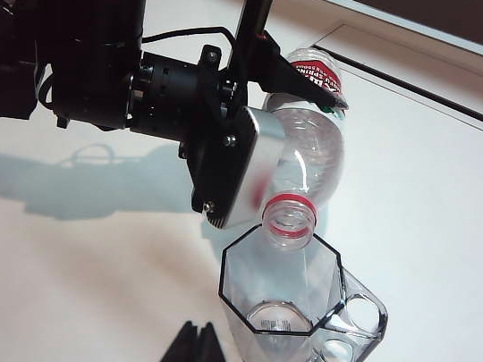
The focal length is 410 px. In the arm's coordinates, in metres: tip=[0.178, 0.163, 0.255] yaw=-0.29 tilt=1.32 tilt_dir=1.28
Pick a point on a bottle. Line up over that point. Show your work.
Bottle: pixel (309, 165)
Spot straight below the gripper: below the image
Gap right in the image ≈ 0.051 m
Gap up in the image ≈ 0.145 m
Image right, in the arm's axes = (cos(yaw), sin(yaw)) = (cos(-0.29), sin(-0.29)) = (0.958, -0.286)
Image up, in the arm's axes = (-sin(yaw), cos(yaw)) = (0.286, 0.958)
Move = gap right · image right + gap up · image up = 0.051 · (0.958, -0.286) + 0.145 · (0.286, 0.958) = (0.090, 0.124) m
Target = tip + move = (0.178, 0.163) + (0.090, 0.124) = (0.268, 0.287) m
Length of the move = √(0.090² + 0.124²) = 0.153 m
Already lined up (within 0.02 m)? 0.153 ≥ 0.02, so no
